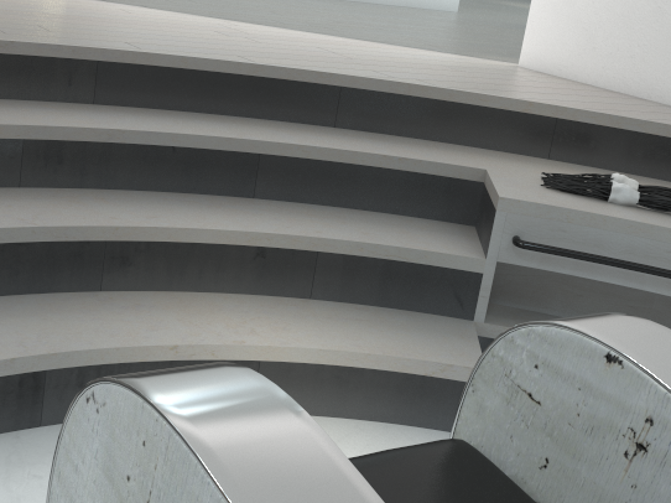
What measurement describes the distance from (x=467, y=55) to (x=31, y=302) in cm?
270

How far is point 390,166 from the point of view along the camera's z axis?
3.23 metres

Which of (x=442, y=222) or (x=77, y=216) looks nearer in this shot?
(x=77, y=216)

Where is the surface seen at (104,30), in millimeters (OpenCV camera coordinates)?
(-789, -758, 3681)

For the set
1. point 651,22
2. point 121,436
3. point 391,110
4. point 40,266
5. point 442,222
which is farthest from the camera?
point 651,22

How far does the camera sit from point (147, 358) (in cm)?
246

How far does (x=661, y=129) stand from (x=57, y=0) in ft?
8.07

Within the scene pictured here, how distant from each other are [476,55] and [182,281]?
7.90 feet

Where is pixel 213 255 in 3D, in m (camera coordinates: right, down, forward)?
(-0.32, 0.01, 2.83)

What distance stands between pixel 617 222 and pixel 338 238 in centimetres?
71

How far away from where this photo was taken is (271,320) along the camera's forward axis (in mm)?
2742

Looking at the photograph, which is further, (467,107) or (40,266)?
(467,107)

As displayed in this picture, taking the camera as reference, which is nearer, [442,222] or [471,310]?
[471,310]

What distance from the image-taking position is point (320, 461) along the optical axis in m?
1.05

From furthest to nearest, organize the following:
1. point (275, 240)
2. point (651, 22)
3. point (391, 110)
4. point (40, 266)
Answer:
1. point (651, 22)
2. point (391, 110)
3. point (275, 240)
4. point (40, 266)

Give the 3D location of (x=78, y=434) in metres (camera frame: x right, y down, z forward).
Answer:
(-0.28, 0.20, 1.19)

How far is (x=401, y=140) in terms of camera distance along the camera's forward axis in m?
3.49

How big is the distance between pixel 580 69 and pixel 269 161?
1.68 metres

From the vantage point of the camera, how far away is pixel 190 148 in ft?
10.1

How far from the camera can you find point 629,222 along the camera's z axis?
2.88 meters

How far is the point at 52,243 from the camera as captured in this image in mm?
2616

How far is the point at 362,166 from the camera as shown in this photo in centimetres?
322

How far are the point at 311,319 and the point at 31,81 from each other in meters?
1.13
